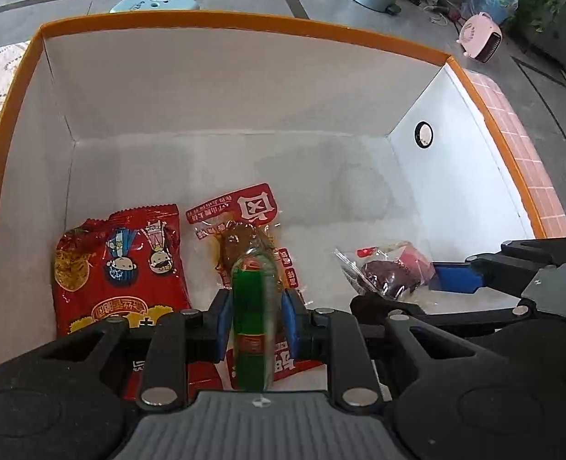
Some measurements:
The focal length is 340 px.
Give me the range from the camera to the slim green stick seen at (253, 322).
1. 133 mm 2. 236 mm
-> 1
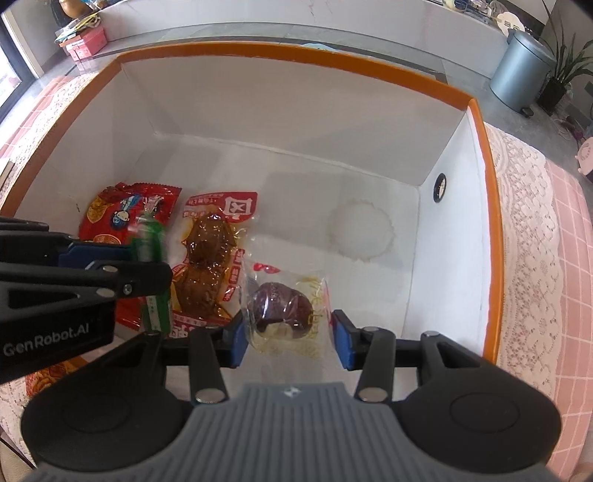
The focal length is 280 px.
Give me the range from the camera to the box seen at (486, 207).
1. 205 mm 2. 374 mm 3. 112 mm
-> 3
